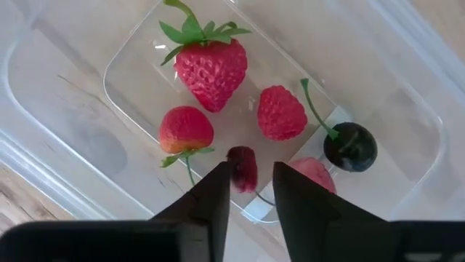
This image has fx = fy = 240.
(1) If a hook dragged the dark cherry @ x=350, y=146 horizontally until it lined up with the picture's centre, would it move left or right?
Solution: Left.
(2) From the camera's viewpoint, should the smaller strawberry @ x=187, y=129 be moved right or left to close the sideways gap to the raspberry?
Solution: Right.
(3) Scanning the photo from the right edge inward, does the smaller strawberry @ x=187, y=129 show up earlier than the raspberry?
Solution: No.
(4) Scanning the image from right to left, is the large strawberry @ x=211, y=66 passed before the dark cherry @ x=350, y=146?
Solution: No.
